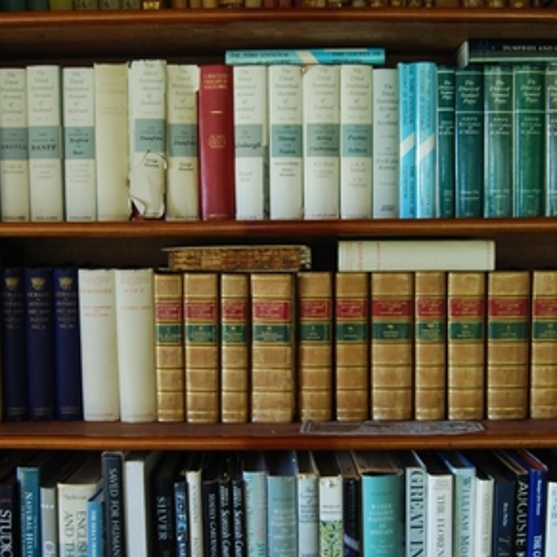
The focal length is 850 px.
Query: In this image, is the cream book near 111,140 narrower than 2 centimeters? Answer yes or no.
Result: No
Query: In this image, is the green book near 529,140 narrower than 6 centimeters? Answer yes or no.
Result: Yes
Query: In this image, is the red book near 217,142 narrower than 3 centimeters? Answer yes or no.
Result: No
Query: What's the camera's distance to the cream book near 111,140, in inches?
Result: 47.8 inches
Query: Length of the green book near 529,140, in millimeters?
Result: 214 millimeters
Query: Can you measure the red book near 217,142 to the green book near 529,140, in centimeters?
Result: 44.1 centimeters
